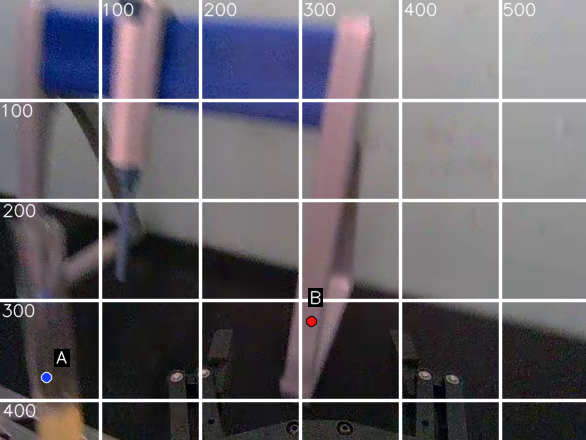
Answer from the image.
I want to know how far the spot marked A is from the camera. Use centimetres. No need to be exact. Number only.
16
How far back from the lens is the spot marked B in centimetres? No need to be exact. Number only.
29
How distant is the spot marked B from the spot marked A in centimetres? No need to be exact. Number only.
17
